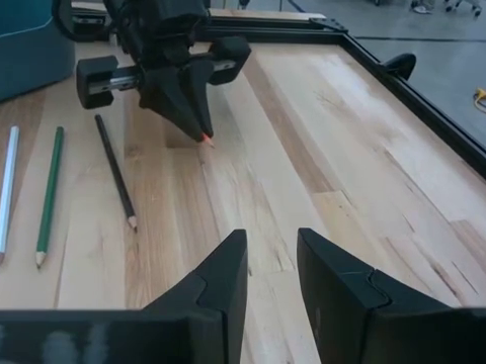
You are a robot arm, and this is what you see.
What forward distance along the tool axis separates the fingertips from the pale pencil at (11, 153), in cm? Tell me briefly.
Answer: 21.1 centimeters in the pointing direction.
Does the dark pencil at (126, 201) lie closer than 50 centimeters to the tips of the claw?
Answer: Yes.
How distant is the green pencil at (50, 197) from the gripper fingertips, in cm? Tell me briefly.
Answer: I'd put it at 24.9 centimeters.
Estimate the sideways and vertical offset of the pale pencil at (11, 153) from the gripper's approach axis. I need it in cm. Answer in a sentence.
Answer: Move the gripper 23.4 centimeters to the left and 2.8 centimeters down.
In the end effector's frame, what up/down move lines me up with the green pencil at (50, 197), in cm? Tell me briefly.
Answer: Move the gripper 5.6 centimeters down.
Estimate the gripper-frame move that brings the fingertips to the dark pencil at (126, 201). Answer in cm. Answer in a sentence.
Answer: Shift 11.3 centimeters to the left, 6.2 centimeters down and 17.2 centimeters forward.
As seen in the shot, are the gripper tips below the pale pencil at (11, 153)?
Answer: Yes.
